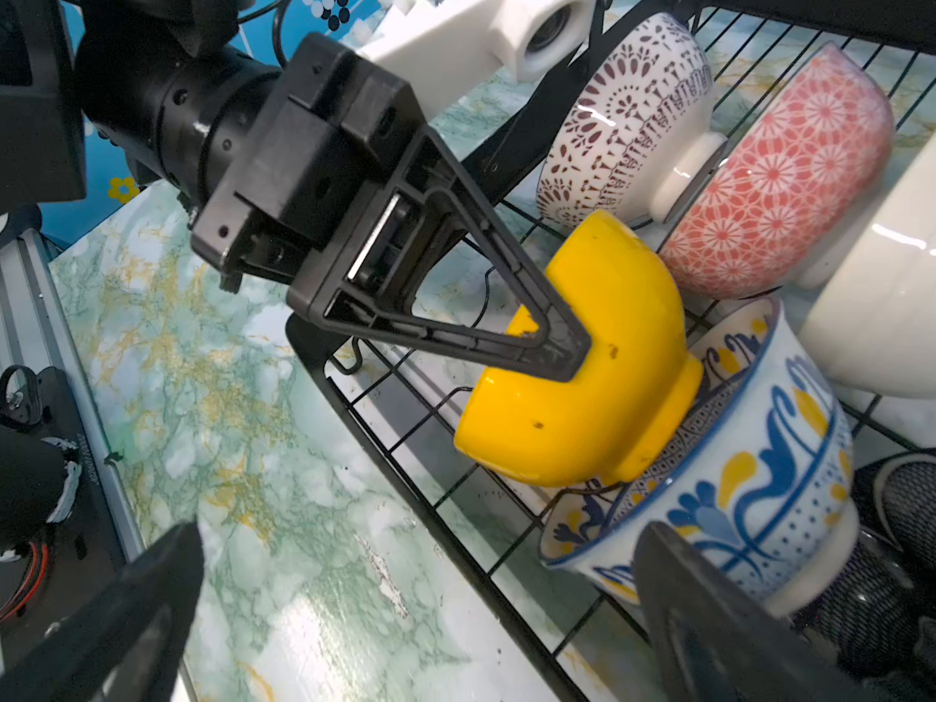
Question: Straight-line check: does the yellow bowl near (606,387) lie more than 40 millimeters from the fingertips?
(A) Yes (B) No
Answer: A

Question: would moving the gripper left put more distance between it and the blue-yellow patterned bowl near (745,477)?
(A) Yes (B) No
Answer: A

